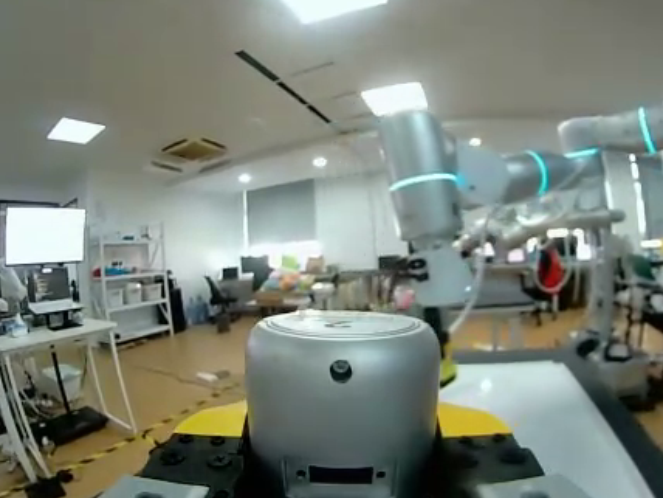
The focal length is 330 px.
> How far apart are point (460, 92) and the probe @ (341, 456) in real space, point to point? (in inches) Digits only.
142.3
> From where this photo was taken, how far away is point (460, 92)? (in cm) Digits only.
296.5
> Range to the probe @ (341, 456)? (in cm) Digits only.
6.5
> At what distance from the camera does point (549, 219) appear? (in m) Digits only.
1.342
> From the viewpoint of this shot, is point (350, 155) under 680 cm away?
Yes.
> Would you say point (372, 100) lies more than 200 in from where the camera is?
No.
